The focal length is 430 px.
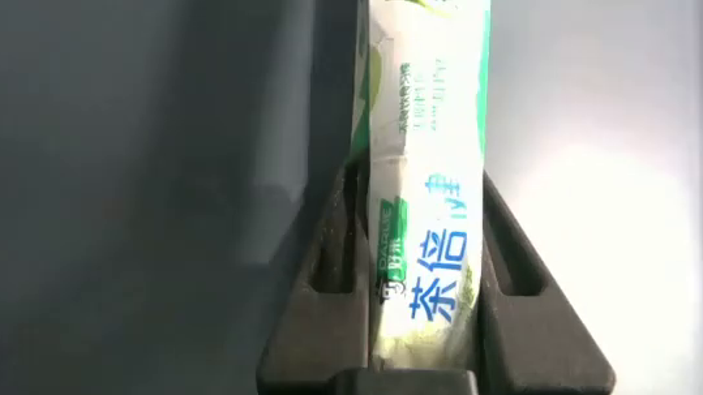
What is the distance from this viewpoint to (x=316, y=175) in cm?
13.8

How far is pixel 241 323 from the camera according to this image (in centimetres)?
12.9

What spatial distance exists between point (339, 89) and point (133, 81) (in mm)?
66

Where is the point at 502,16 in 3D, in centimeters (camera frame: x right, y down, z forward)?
(5.2, -6.3, 14.3)

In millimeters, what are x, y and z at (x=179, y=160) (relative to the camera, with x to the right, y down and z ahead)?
(-53, -11, 134)

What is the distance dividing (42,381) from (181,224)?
0.183 feet

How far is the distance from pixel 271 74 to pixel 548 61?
93 millimetres

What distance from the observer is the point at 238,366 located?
0.415 feet

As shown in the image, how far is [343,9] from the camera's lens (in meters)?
0.148

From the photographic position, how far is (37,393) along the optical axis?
0.399 feet

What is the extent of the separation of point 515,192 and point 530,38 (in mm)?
55

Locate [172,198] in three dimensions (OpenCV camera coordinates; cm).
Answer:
(-5.4, 0.0, 13.2)

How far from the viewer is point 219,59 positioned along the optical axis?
0.141m

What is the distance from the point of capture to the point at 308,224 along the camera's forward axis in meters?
0.136

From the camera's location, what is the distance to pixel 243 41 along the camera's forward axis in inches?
5.61

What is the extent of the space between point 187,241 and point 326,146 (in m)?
0.052

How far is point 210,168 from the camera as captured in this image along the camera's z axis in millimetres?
135
